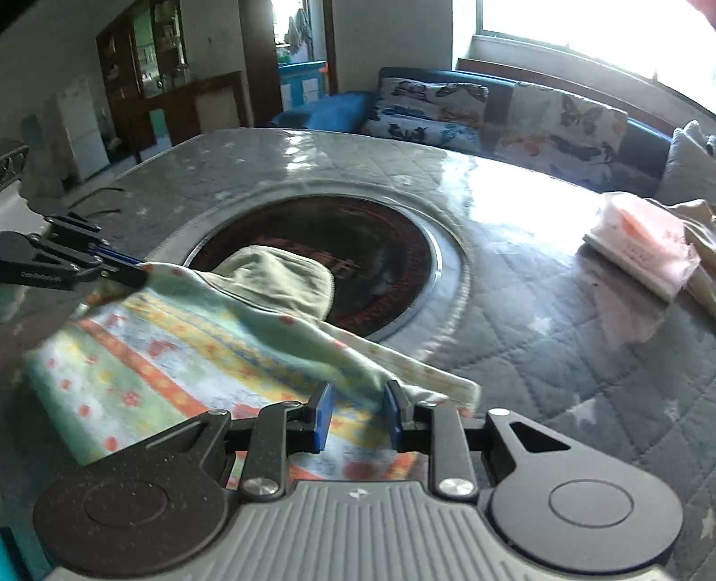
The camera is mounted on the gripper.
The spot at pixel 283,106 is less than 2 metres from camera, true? nope
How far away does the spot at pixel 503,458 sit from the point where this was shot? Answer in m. 0.07
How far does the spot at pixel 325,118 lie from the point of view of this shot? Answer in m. 1.40
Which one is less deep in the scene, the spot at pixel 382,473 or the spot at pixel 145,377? spot at pixel 382,473
